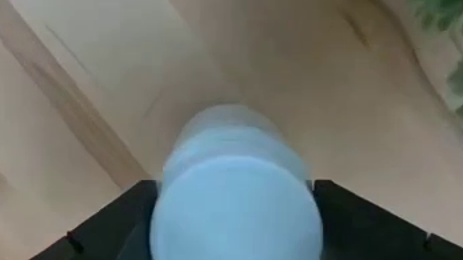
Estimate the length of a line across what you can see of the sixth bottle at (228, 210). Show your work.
Actual size ≈ 3.6 cm
Endpoints: (159, 194), (322, 232)
Size in the image = √((322 − 159)² + (232 − 194)²) = 167 px
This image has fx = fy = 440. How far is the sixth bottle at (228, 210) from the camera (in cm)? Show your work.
Depth = focal length × actual size / size in the image = 440 × 3.6 / 167 = 9.5 cm
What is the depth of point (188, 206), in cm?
9.4
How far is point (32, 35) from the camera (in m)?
0.162
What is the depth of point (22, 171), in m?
0.168
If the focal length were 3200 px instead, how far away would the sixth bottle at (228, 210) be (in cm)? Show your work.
Depth = focal length × actual size / size in the image = 3200 × 3.6 / 167 = 69.0 cm
